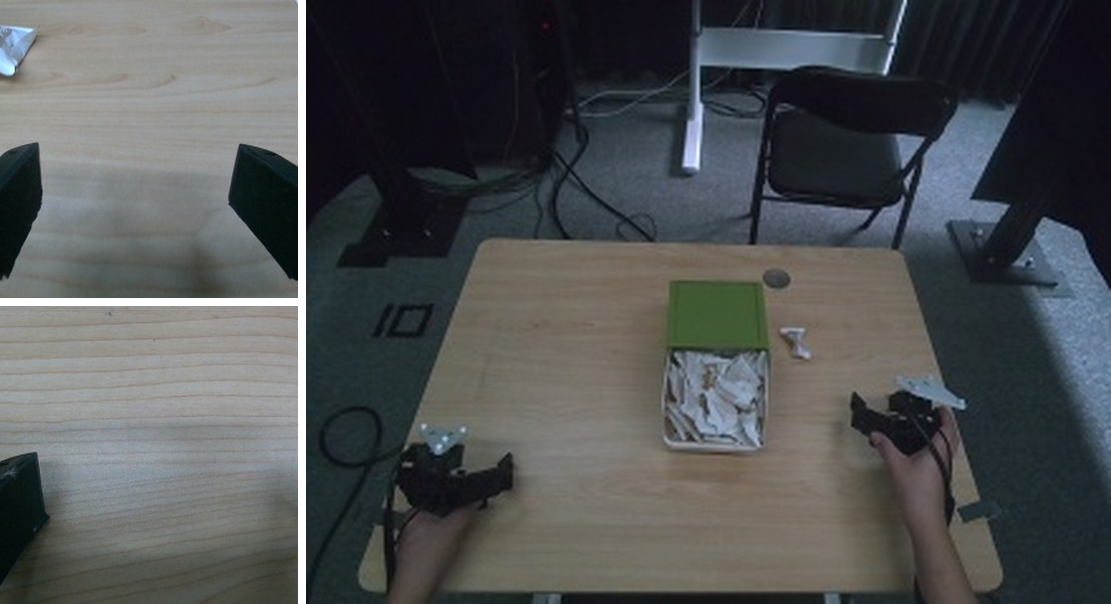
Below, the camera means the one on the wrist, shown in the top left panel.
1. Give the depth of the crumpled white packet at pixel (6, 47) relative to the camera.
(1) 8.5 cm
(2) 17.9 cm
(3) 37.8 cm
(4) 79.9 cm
2
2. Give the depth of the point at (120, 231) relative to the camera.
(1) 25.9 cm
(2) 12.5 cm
2
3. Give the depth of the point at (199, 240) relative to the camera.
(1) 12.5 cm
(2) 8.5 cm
1
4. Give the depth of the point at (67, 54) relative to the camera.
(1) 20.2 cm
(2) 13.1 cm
1
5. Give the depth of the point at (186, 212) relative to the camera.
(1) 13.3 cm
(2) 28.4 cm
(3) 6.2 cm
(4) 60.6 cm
1
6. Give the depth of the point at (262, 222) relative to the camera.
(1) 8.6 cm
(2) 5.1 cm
1
